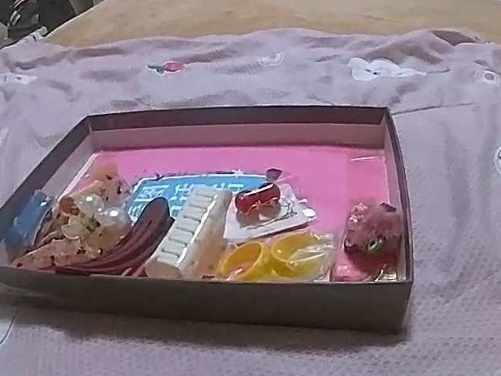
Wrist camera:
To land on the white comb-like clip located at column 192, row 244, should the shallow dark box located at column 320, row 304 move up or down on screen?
Up.
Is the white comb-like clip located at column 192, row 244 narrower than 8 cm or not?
Yes.
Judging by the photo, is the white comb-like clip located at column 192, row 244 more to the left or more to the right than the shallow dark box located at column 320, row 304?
Left.
